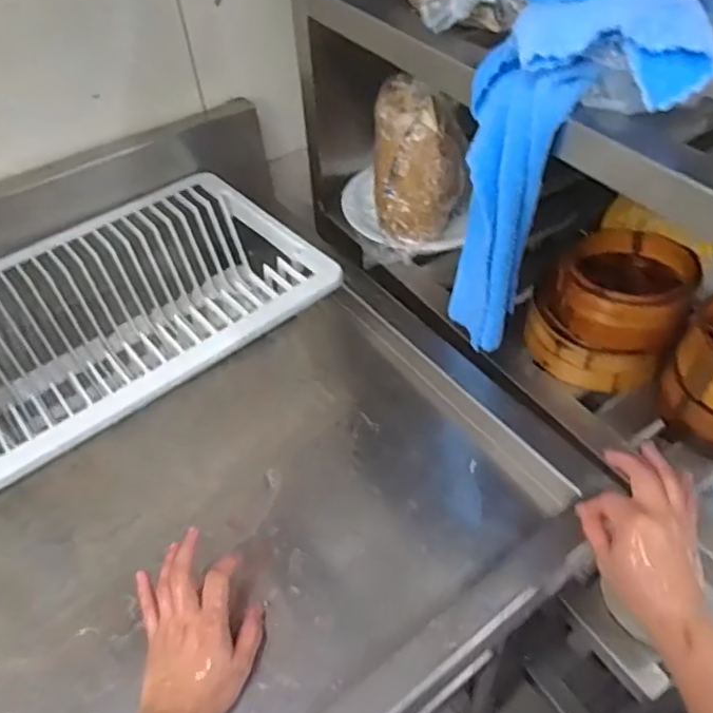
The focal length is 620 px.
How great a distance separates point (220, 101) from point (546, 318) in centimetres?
53.7

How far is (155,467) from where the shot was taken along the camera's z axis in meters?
0.741

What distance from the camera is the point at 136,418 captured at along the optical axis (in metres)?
0.717

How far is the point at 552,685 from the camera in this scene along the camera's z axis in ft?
3.682

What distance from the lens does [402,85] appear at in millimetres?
767

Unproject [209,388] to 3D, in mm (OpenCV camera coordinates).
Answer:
(-179, 38, 762)

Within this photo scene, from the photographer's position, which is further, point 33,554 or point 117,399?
point 33,554

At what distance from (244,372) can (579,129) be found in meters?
0.485

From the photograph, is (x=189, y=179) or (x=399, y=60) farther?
(x=189, y=179)

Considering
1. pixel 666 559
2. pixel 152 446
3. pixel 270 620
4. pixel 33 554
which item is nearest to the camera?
pixel 666 559

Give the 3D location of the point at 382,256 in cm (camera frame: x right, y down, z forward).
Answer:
(3.7, -14.2, 87.2)

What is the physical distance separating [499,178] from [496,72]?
86 mm

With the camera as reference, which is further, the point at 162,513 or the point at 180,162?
the point at 180,162

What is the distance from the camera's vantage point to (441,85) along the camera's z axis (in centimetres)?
76.6

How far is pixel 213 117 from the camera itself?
0.857 metres

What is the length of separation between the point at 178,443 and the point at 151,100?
0.445m

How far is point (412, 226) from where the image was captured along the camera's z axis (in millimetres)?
858

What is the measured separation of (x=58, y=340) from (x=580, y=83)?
2.129 feet

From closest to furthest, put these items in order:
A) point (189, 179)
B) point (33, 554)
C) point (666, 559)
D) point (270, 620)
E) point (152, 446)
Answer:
point (666, 559) → point (270, 620) → point (33, 554) → point (152, 446) → point (189, 179)

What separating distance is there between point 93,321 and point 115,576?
0.306m

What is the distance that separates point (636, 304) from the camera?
0.639 meters

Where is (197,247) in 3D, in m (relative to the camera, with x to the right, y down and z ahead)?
(-0.215, -0.149, 0.841)

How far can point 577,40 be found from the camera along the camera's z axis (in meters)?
0.446
